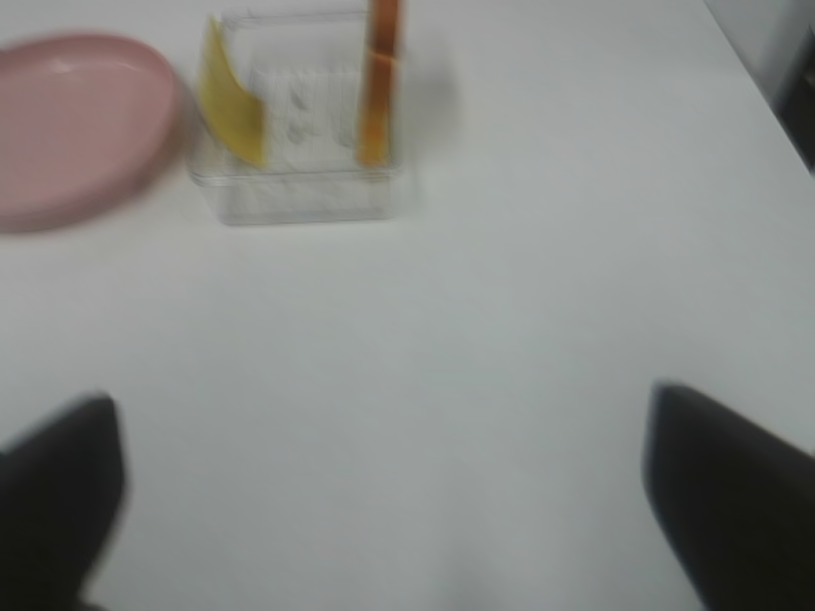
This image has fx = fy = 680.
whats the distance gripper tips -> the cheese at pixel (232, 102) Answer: About 16.5 in.
